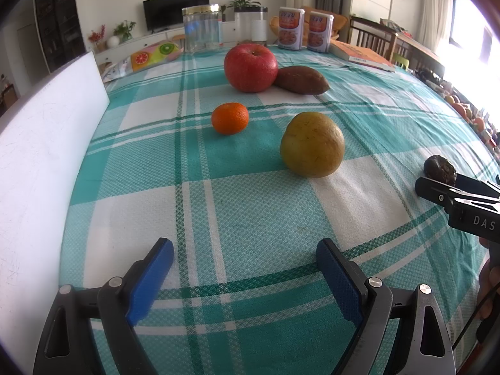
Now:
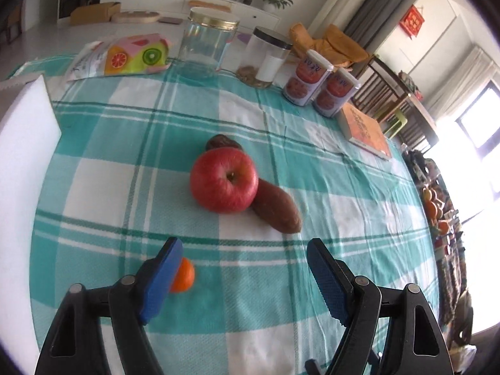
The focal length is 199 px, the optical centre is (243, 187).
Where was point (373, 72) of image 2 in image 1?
[358, 31]
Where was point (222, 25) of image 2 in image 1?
[209, 11]
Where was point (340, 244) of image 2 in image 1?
[377, 107]
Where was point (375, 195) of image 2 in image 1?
[392, 86]
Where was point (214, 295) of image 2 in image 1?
[275, 135]
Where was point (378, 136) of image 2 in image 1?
[375, 56]
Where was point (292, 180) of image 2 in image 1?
hidden
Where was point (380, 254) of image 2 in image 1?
[423, 121]
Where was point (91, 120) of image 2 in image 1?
[133, 88]
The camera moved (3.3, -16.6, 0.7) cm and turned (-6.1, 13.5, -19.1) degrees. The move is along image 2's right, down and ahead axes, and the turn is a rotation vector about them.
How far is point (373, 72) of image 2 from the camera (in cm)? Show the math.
Match in image 1: (358, 31)
Lens distortion: too large to triangulate
Estimated depth ≈ 154.7 cm
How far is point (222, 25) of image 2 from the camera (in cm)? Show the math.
Match in image 1: (209, 11)
Lens distortion: too large to triangulate
Estimated depth ≈ 24.0 cm
